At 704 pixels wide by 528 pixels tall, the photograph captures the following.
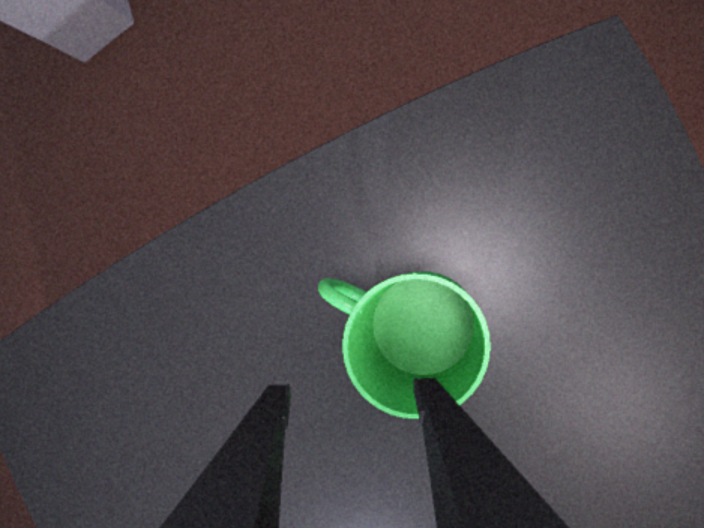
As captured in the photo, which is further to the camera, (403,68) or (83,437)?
(403,68)

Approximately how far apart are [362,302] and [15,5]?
4.244 feet

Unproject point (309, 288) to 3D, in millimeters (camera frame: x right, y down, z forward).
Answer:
(-37, 22, 391)

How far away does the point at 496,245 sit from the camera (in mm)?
359

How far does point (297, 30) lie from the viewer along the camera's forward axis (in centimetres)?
105.1

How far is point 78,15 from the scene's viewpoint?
0.999 meters

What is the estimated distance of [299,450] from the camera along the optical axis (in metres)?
0.393

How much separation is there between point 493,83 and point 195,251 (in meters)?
0.319

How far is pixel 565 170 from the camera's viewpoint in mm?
346

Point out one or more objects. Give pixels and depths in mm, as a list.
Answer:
- mug (410, 338): 369 mm

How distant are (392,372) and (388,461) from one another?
0.314 ft

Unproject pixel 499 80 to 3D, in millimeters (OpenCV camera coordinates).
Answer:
(131, -162, 356)

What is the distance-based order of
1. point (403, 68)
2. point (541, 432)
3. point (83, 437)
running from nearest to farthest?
point (541, 432)
point (83, 437)
point (403, 68)

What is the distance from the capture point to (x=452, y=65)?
972mm

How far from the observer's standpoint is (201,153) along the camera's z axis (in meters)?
1.104

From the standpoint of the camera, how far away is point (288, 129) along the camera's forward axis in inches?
41.51

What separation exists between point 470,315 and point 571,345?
0.309 ft
